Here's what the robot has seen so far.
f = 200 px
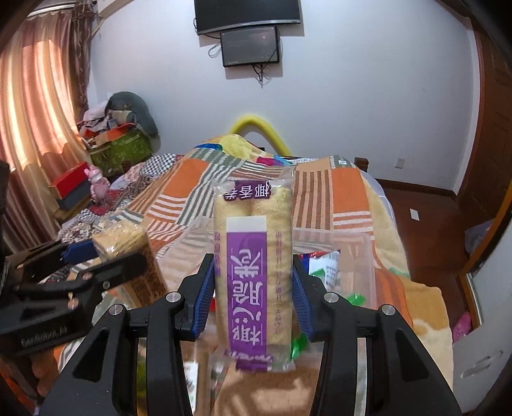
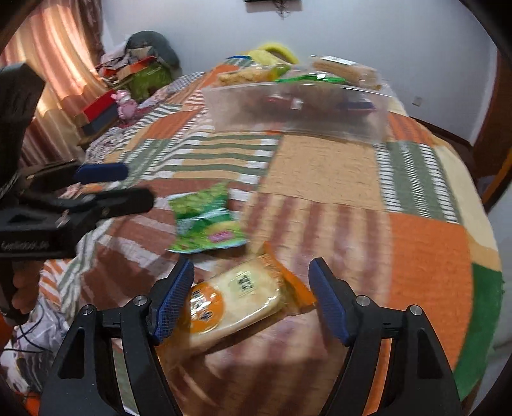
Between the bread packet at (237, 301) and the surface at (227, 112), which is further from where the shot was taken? The surface at (227, 112).
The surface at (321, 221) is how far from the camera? Its depth is about 0.141 metres.
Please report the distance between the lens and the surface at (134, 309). I'd say 0.063 metres.
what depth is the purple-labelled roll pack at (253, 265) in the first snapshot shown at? The purple-labelled roll pack at (253, 265) in the first snapshot shown sits about 0.098 metres away.
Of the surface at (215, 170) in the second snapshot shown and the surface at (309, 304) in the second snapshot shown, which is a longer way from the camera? The surface at (215, 170) in the second snapshot shown.
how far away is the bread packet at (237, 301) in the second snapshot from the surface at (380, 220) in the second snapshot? approx 0.121 metres
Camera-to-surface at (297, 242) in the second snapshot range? 0.134 metres.
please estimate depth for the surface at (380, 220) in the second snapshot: Looks like 0.130 metres.
